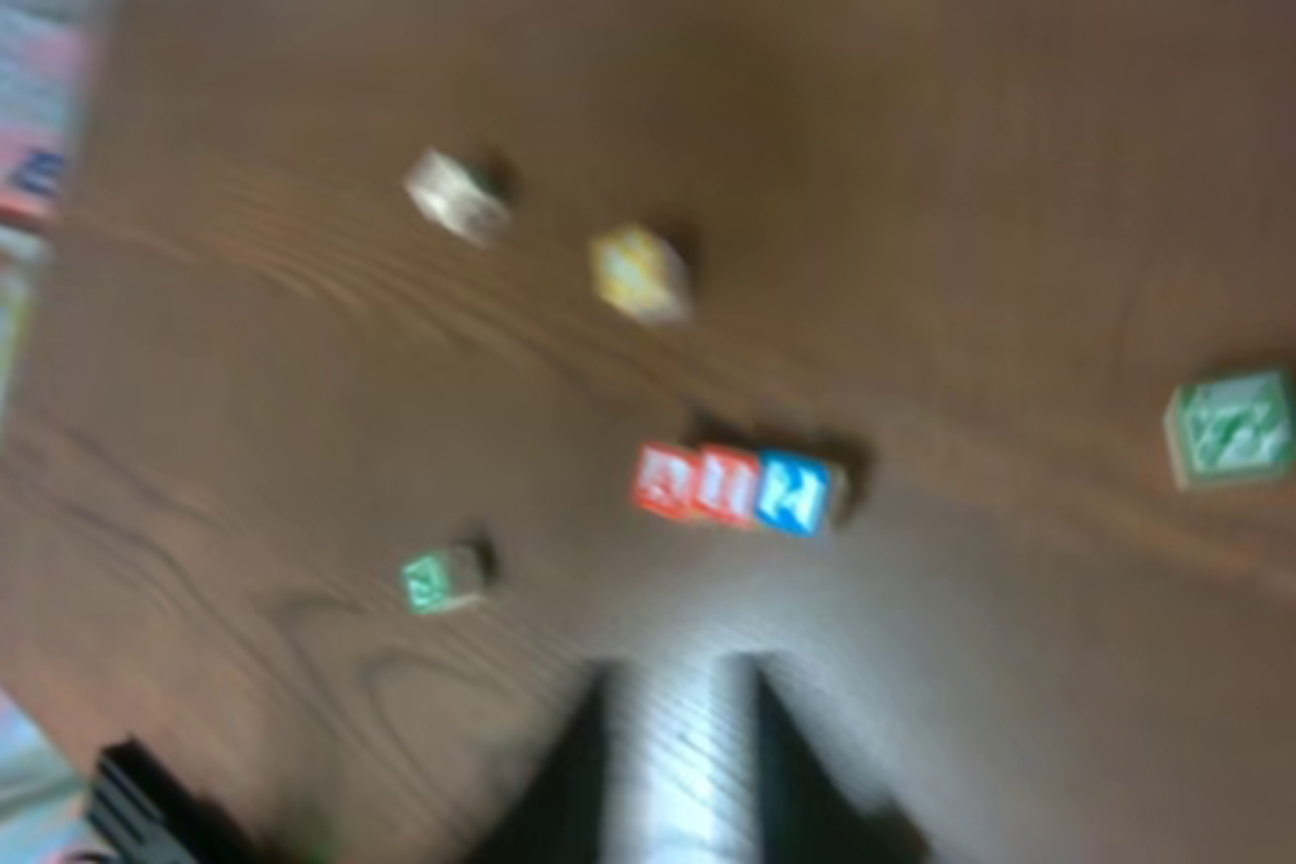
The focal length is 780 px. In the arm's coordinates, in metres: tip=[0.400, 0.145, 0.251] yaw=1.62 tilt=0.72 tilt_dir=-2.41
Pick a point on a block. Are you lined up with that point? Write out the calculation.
Block: at (1234, 428)
Spot straight below the gripper: (977, 574)
Error right in the picture ≈ 0.088 m
Error up in the picture ≈ 0.054 m
Picture right, in the arm's axes = (cos(yaw), sin(yaw)) = (cos(1.62), sin(1.62)) = (-0.049, 0.999)
Picture up, in the arm's axes = (-sin(yaw), cos(yaw)) = (-0.999, -0.049)
Move = error right × picture right + error up × picture up = 0.088 × (-0.049, 0.999) + 0.054 × (-0.999, -0.049) = (-0.058, 0.085) m
Goal = tip + move = (0.400, 0.145) + (-0.058, 0.085) = (0.342, 0.230) m
Length of the move = √((-0.058)² + 0.085²) = 0.103 m
Lined up (within 0.02 m)? 0.103 ≥ 0.02, so no
